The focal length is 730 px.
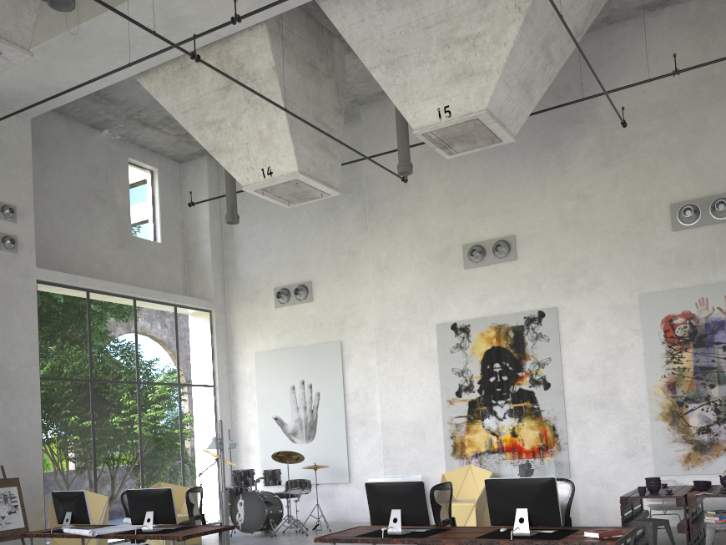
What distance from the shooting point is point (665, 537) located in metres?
10.3

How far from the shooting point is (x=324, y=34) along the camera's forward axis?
12891 millimetres

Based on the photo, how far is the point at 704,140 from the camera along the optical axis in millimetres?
12251

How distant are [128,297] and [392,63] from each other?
24.7ft

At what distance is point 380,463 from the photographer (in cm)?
1473

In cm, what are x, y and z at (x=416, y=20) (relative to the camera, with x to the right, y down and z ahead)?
(72, -330, 1042)

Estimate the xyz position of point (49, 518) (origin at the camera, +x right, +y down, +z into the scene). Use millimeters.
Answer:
(-5253, 4089, 11870)

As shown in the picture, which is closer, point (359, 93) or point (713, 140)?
point (713, 140)

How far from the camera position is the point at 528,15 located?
9.80 meters

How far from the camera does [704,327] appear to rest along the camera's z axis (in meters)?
11.7

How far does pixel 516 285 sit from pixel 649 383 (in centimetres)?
292

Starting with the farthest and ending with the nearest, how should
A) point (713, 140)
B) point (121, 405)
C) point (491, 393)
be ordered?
1. point (121, 405)
2. point (491, 393)
3. point (713, 140)

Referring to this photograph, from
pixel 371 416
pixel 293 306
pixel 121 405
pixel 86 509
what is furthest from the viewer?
pixel 121 405

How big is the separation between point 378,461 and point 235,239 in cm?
637

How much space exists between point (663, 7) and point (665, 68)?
1.01 metres

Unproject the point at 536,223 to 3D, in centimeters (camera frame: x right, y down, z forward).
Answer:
(312, -87, 1346)

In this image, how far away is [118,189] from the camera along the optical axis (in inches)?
645

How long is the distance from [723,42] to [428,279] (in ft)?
20.3

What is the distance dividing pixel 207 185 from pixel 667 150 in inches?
398

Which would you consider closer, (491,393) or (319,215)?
(491,393)

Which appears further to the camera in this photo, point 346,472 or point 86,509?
point 346,472

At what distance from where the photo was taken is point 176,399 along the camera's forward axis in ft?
118

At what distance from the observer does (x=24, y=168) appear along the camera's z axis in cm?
1350
